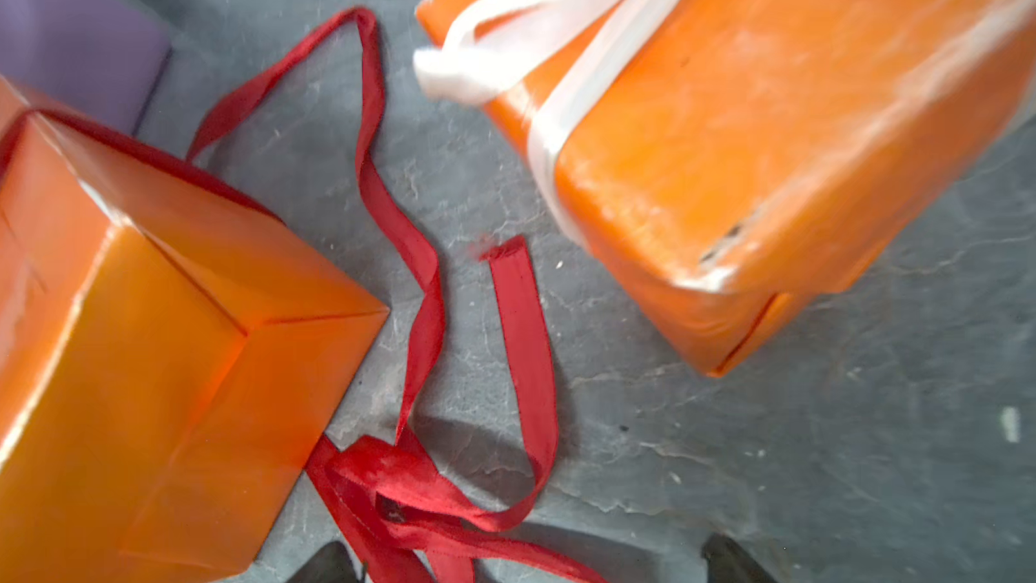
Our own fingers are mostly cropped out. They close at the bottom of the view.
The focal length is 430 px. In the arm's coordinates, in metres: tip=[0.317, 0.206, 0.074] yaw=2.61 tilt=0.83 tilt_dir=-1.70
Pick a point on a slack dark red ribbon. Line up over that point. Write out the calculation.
Slack dark red ribbon: at (421, 507)
Spot straight below the gripper: (604, 519)
Gap right in the image ~ -0.067 m
Gap up in the image ~ 0.003 m
Image right, in the arm's axes = (cos(yaw), sin(yaw)) = (cos(2.61), sin(2.61)) = (-0.862, 0.507)
Image up, in the arm's axes = (-sin(yaw), cos(yaw)) = (-0.507, -0.862)
Move = gap right * image right + gap up * image up = -0.067 * (-0.862, 0.507) + 0.003 * (-0.507, -0.862) = (0.056, -0.037) m
Target = tip + move = (0.317, 0.206) + (0.056, -0.037) = (0.373, 0.169) m
Length of the move = sqrt(0.056**2 + (-0.037)**2) = 0.067 m
Lined up before the move (within 0.02 m)? 0.067 >= 0.02, so no
